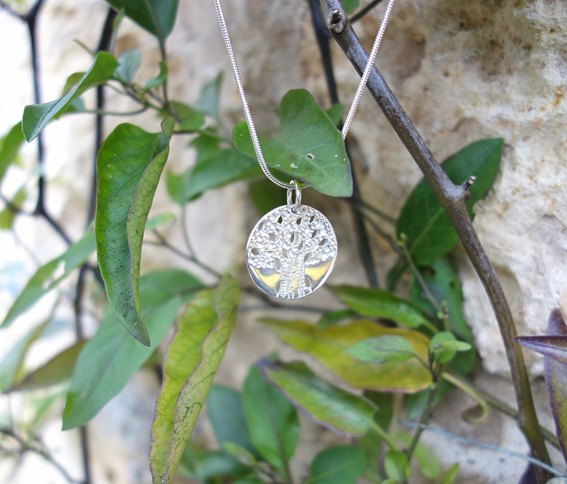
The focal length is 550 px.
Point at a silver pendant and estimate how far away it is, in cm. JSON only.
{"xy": [291, 249], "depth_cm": 13.7}
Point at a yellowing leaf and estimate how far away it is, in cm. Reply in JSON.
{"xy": [350, 365], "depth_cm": 14.2}
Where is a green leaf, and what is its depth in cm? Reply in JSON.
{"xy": [127, 214], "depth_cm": 10.8}
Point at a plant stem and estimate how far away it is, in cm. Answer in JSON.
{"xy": [455, 214], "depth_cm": 10.9}
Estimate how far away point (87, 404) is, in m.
0.121
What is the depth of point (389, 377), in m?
0.136
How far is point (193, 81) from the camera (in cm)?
19.8
